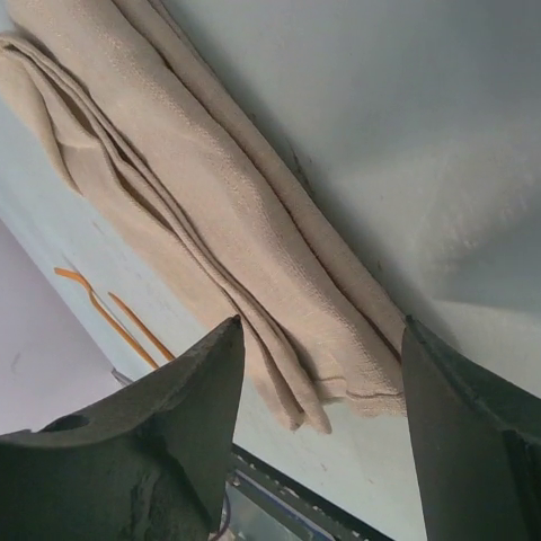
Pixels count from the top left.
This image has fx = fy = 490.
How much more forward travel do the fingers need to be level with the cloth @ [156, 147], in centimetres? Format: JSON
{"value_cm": 8.8}

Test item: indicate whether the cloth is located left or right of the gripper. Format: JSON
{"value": "left"}

